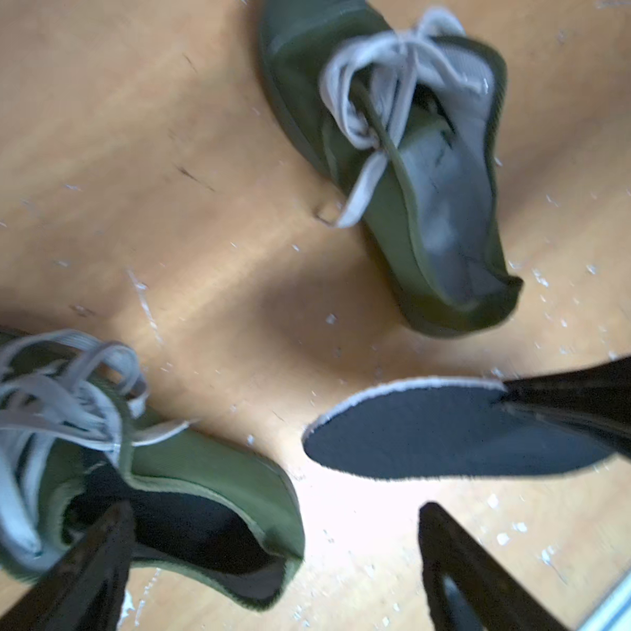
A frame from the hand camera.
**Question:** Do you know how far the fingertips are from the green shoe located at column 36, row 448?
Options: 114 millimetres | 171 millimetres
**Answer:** 114 millimetres

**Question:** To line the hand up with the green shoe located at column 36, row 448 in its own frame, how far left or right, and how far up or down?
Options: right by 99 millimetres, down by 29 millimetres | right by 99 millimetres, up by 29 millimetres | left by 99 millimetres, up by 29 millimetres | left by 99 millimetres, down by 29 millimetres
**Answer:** left by 99 millimetres, down by 29 millimetres

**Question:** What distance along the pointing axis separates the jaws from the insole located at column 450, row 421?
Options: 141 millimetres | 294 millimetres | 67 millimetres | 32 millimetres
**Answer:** 67 millimetres

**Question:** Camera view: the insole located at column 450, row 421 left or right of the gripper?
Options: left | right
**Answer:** right

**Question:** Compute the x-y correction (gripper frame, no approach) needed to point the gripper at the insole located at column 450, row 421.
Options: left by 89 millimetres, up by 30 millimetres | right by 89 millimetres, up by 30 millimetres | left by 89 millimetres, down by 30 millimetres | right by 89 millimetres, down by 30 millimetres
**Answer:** right by 89 millimetres, down by 30 millimetres

